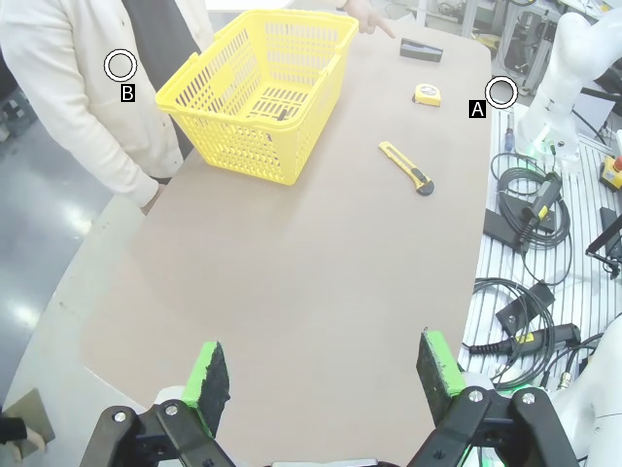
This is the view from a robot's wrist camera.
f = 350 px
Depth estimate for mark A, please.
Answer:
Approximately 212.2 centimeters.
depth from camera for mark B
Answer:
Approximately 51.5 centimeters.
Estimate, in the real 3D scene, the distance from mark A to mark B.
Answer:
Approximately 246.2 centimeters.
